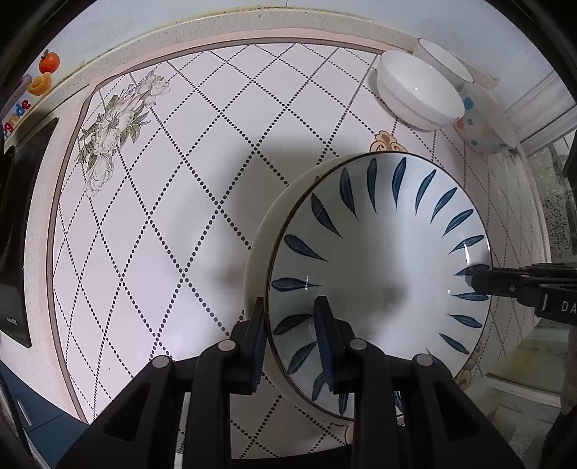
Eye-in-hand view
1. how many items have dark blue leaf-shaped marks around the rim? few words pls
Just one
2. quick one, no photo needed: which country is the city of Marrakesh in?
Marrakesh is in Morocco.
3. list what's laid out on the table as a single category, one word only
Tableware
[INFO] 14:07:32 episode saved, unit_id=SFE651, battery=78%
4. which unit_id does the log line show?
The unit_id in the log line is SFE651.
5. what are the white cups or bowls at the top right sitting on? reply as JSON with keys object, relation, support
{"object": "white cups or bowls", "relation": "on", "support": "white surface with a diamond pattern"}
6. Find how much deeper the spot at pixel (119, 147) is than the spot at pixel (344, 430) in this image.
Roughly 1.0 inches.
